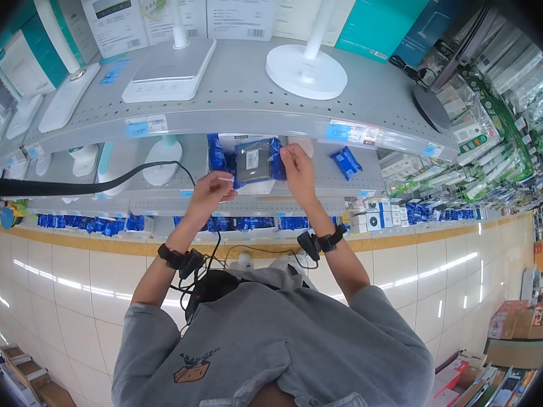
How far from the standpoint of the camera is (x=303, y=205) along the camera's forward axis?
430 mm

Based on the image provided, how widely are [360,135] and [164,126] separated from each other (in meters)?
0.355

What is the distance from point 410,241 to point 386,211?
0.588 metres

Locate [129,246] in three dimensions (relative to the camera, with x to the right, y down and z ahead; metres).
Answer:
(-1.111, 0.331, 1.347)

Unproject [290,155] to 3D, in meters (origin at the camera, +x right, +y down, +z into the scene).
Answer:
(0.040, -0.098, 0.422)

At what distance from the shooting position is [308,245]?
464mm

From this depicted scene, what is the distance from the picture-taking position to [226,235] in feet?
4.258

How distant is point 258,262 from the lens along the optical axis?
1.421 m

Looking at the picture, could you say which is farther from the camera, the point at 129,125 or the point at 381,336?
the point at 129,125

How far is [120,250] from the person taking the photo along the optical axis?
1353 millimetres

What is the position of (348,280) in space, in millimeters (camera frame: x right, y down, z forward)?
(168, 165, 411)

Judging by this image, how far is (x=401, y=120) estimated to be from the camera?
14.45 inches

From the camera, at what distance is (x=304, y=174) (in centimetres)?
40.9

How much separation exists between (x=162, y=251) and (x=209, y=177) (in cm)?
18.8

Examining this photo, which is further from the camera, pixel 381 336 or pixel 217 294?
pixel 217 294

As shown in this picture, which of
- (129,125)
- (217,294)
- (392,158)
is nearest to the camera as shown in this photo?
(129,125)

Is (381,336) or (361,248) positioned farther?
(361,248)

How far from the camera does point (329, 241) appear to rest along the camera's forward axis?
0.415 m

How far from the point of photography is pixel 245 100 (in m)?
0.311

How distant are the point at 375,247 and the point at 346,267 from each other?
1.446m

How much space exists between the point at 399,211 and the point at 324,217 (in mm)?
1383

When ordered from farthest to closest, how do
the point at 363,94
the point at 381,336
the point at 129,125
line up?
the point at 363,94, the point at 129,125, the point at 381,336

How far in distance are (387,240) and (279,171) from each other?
1.605 meters
